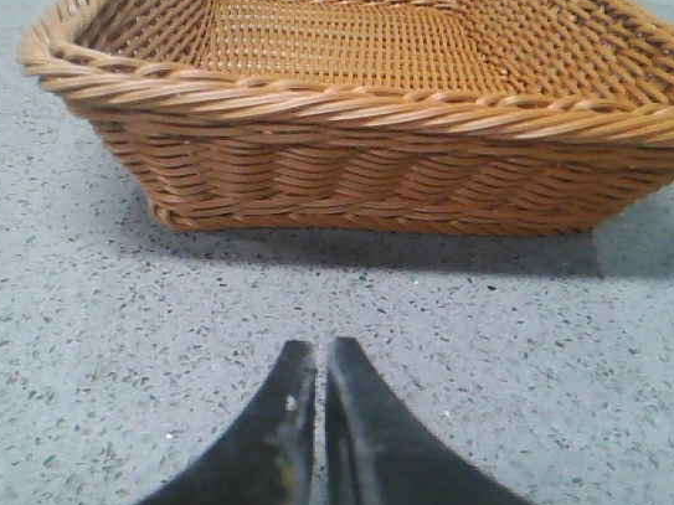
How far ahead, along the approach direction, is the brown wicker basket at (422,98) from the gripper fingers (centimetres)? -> approximately 8.5 cm
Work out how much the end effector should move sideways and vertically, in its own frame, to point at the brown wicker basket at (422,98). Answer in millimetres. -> right by 32 mm; up by 47 mm
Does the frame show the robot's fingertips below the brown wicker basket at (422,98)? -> yes
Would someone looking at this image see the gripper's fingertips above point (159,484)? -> yes
